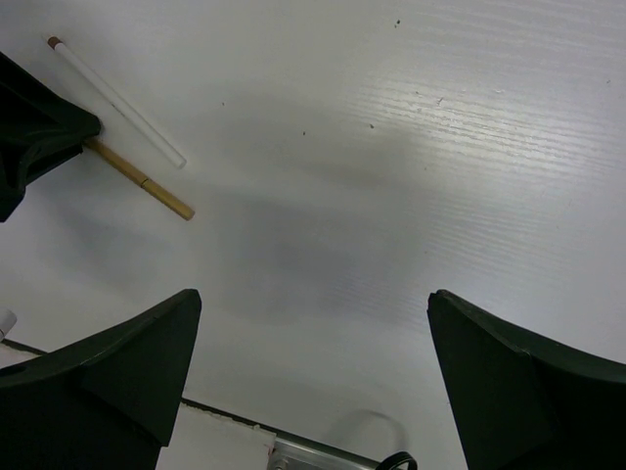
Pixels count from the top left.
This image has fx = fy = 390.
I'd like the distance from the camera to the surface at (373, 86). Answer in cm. 22.7 centimetres.
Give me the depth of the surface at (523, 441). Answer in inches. It's 3.2 inches away.
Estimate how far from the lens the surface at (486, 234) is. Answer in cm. The surface at (486, 234) sits about 23.6 centimetres away.
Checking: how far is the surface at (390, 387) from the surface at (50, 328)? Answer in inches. Roughly 11.1 inches.
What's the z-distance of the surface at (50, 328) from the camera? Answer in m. The camera is 0.320 metres from the surface at (50, 328).
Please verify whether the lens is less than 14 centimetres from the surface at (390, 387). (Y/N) N
